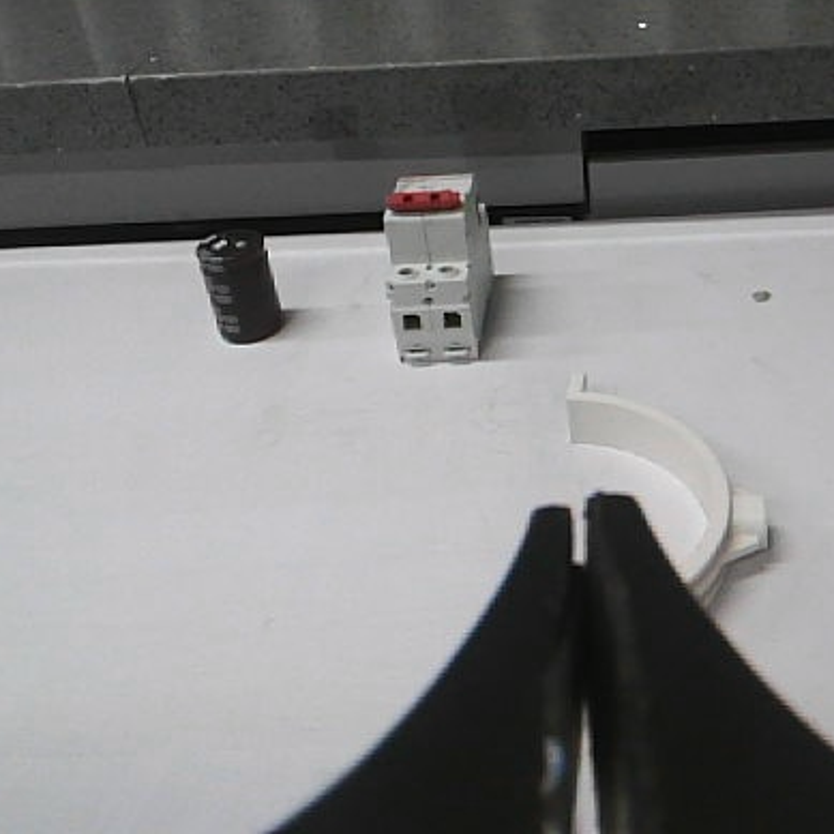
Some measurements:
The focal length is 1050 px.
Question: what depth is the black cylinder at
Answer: Approx. 46.8 centimetres

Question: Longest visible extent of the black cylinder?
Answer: Approx. 5.1 centimetres

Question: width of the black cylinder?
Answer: Approx. 2.8 centimetres

